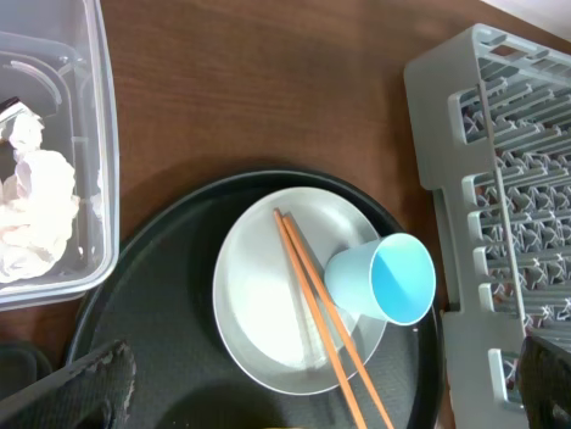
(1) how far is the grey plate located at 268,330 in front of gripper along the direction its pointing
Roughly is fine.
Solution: 20cm
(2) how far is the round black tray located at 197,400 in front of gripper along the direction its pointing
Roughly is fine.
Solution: 15cm
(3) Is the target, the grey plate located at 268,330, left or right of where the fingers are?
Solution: left
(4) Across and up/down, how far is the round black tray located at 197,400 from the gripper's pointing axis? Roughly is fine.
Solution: left: 11cm / down: 20cm
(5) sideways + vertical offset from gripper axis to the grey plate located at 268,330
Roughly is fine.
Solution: left: 5cm / down: 17cm
